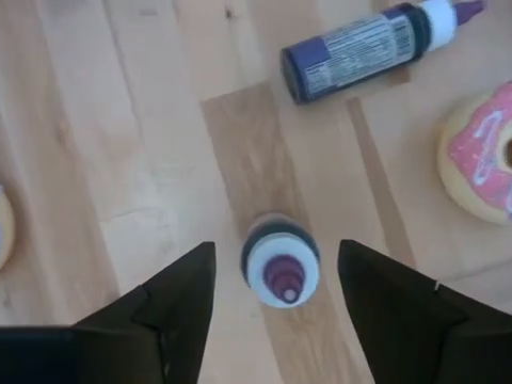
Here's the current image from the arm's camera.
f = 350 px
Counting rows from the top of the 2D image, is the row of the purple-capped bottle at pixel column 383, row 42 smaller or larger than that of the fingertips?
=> Smaller.
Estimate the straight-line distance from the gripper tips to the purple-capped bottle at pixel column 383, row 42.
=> 14.4 centimeters.
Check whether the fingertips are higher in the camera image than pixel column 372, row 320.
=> Yes.
